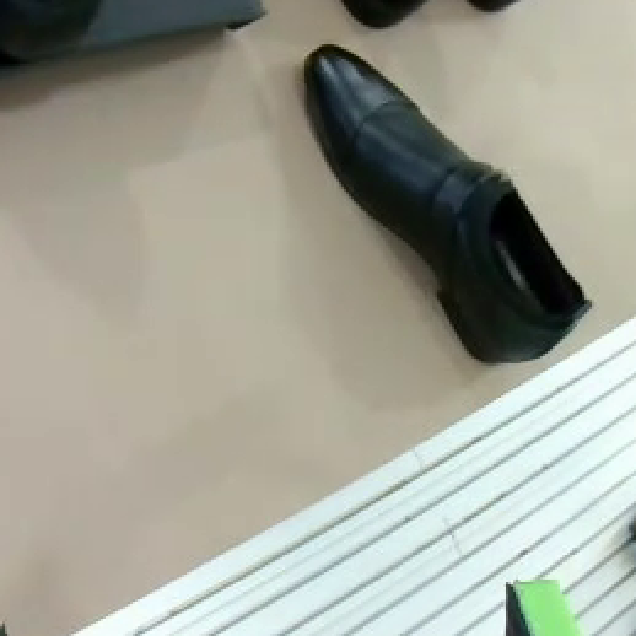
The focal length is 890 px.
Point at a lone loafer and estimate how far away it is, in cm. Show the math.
Position in the image: (445, 212)
Edges: (322, 48), (550, 346)
Size in the image = sqrt((550 - 322)^2 + (346 - 48)^2) = 375 px
Physical size: about 26.9 cm
Depth = focal length * physical size / size in the image = 890 * 26.9 / 375 = 63.8 cm
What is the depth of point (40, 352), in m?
0.546
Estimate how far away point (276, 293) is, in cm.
61.0
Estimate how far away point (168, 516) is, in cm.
56.1
